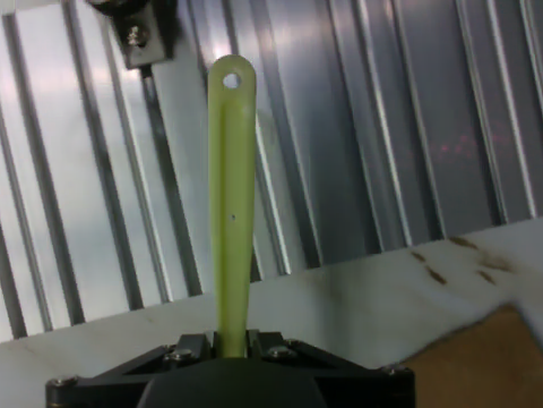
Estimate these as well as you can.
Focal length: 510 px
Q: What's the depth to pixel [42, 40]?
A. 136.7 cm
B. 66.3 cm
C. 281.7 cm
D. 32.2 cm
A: D.
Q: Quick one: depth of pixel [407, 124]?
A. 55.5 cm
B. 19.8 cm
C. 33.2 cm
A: C.
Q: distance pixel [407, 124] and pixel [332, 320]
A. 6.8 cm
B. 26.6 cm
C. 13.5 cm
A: C.
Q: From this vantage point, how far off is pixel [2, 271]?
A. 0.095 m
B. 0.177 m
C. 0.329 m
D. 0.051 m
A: C.
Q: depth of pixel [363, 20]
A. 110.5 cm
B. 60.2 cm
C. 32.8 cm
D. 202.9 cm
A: C.
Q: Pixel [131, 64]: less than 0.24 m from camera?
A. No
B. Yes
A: A.
